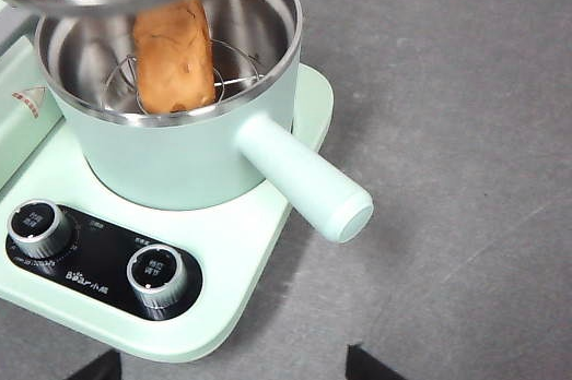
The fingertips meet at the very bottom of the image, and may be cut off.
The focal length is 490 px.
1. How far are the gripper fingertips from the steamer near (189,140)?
Approximately 17.2 centimeters.
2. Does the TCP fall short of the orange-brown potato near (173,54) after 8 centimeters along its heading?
Yes.
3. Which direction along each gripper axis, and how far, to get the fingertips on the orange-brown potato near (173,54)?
Left: 3.3 centimeters / up: 7.3 centimeters / forward: 19.8 centimeters.
